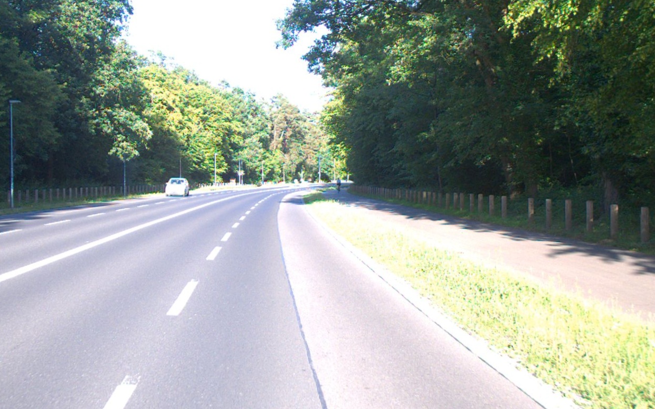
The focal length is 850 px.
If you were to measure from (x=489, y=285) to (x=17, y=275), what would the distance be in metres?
6.98

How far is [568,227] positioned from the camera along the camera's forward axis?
23536 mm

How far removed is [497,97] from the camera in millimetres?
32131

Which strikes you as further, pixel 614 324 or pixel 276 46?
pixel 276 46

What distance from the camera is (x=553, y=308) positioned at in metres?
9.58

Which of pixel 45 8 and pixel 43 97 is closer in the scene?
pixel 43 97

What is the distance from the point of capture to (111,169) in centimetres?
6995

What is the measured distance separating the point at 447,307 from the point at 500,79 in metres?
23.1

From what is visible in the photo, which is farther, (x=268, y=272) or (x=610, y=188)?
(x=610, y=188)

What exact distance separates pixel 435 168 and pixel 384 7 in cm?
1583

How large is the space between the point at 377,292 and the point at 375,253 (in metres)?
5.72

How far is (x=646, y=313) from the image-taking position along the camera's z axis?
32.2 ft

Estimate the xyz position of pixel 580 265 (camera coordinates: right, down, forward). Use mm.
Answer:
(4373, 1009, 15129)

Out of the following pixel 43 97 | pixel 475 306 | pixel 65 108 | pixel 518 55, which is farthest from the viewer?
pixel 65 108

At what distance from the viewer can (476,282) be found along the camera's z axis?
39.7 feet

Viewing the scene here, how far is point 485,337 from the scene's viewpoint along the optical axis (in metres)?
8.60

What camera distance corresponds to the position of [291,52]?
36.8m

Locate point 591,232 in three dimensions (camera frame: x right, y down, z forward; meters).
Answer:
(6.53, 0.65, 21.69)

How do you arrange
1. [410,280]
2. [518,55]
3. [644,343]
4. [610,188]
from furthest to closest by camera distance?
[518,55] → [610,188] → [410,280] → [644,343]

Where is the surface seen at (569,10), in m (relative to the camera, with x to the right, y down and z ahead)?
(5.04, -3.88, 18.11)

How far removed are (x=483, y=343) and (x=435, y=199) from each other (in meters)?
35.5

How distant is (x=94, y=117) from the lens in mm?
66721

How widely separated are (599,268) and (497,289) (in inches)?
180
